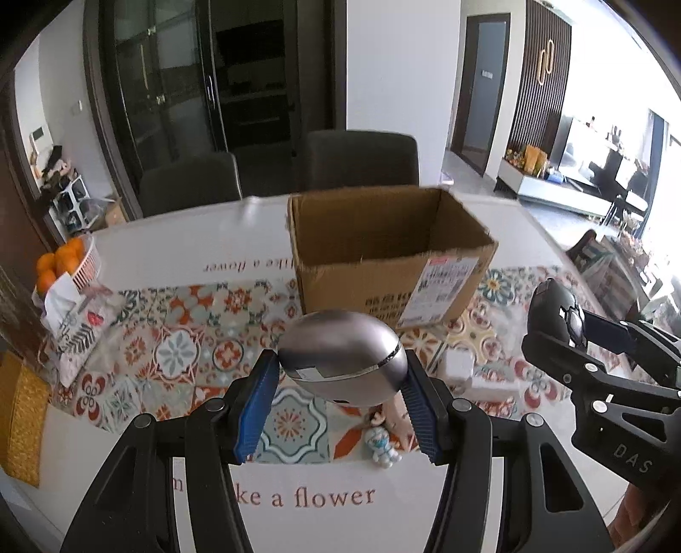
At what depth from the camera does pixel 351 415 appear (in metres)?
0.293

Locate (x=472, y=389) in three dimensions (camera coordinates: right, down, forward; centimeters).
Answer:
(16.2, 12.1, 26.8)

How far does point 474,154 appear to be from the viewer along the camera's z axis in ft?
9.796

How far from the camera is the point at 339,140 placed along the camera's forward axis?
0.716m

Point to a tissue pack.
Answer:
(72, 319)

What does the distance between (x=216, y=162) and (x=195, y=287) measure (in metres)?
0.406

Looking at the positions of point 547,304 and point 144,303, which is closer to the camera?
point 547,304

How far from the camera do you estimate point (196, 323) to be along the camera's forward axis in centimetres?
38.1

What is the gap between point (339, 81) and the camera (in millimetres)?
1011

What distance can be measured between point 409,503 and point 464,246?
340 mm

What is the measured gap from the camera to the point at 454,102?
264.7 centimetres

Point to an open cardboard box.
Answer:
[383,255]

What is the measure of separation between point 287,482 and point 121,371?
32.5 centimetres

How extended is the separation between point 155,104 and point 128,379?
64.41 inches

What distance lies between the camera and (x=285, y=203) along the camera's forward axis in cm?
61.4

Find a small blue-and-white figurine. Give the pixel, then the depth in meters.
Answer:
(383, 447), 0.248 meters

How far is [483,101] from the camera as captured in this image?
7.823ft

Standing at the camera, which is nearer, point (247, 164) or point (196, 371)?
point (196, 371)

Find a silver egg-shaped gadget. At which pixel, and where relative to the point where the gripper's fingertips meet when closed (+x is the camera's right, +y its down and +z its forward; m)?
[341,355], offset (0.001, -0.012, -0.043)

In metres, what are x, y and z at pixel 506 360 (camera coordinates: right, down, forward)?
(0.259, 0.108, 0.330)

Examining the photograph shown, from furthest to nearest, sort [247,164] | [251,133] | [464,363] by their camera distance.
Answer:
[251,133] → [247,164] → [464,363]
